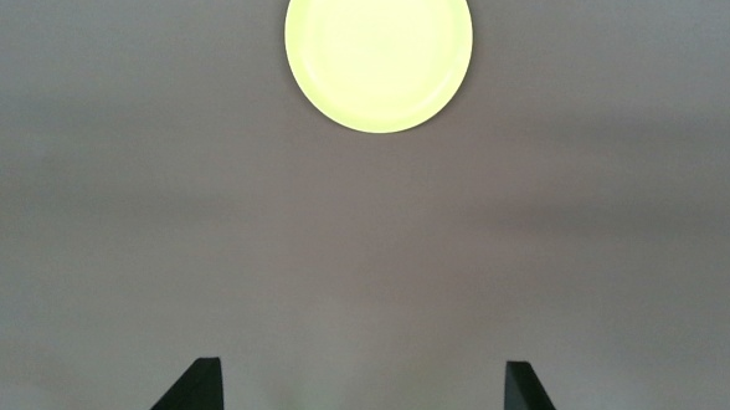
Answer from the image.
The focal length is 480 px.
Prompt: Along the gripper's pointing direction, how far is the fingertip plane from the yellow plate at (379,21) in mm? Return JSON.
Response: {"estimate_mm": 340}

